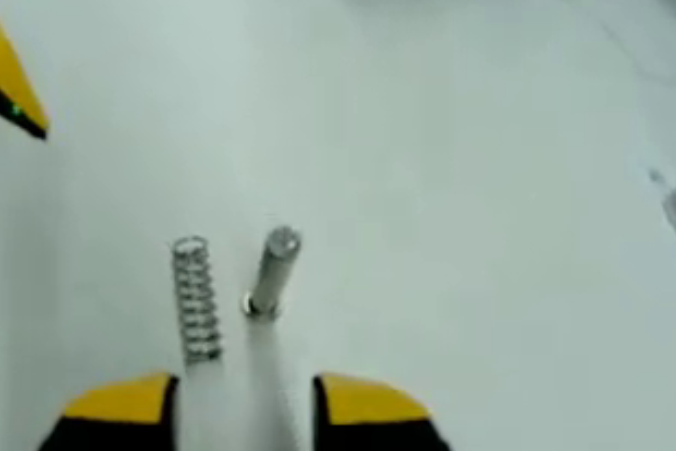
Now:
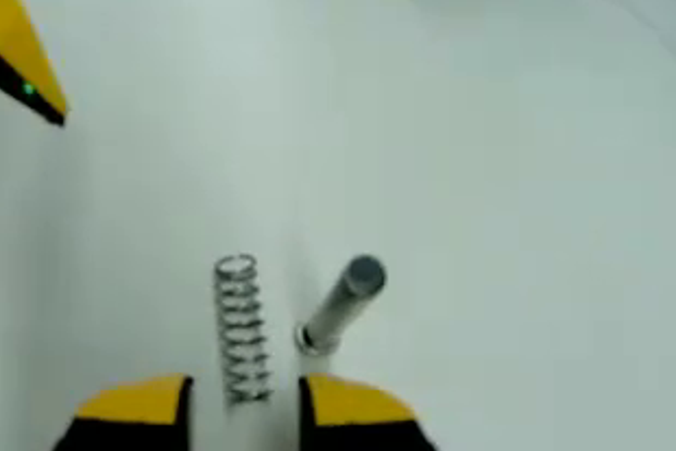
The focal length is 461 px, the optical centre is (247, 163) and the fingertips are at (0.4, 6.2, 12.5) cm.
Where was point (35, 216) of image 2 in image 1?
[25, 220]
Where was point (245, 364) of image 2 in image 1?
[198, 328]
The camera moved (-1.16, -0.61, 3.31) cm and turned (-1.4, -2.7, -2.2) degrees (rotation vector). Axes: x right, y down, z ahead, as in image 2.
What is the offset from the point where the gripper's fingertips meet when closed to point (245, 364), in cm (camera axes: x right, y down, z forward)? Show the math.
Match in image 1: (198, 328)
Lens distortion: large, but it has little effect on this depth
With the camera's turn undone = (198, 328) rotated by (1.4, 2.7, 2.2) degrees = (214, 313)
Disparity in y = 313 − 364 = -51 px
Pixels from centre = 313 − 163 = 150 px
Depth = (focal length × move down − pixels from centre × move ahead) / disparity = (461 × (-0.61) − 150 × 3.31) / (-51) = (-281.21 − 496.5) / (-51) = -777.71 / (-51) = 15.2 cm
Right of the camera ≈ -0.1 cm
Down from the camera ≈ 7.1 cm
From the fingertips = (right, down, depth) − fingertips = (-0.1, 7.1, 15.2) − (0.4, 6.2, 12.5) = (-0.5, 0.9, 2.7) cm
Would the fingertips close on that exact spot? no
